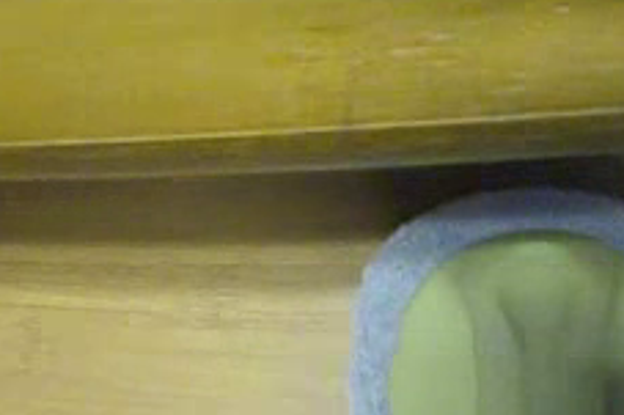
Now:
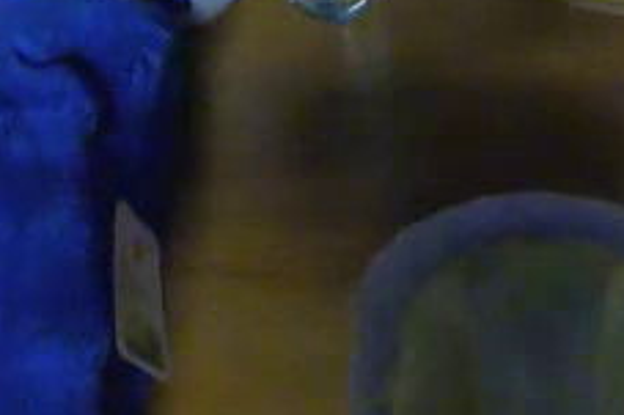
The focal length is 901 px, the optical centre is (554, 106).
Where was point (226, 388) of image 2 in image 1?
out of view
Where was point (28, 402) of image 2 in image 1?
out of view
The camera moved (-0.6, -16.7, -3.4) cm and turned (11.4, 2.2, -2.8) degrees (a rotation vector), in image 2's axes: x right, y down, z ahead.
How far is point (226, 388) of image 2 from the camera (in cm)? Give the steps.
Same point in image 1: out of view, so can't triangulate
Estimated depth ≈ 21.3 cm
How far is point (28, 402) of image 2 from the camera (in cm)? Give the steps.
Same point in image 1: out of view, so can't triangulate
Estimated depth ≈ 15.5 cm
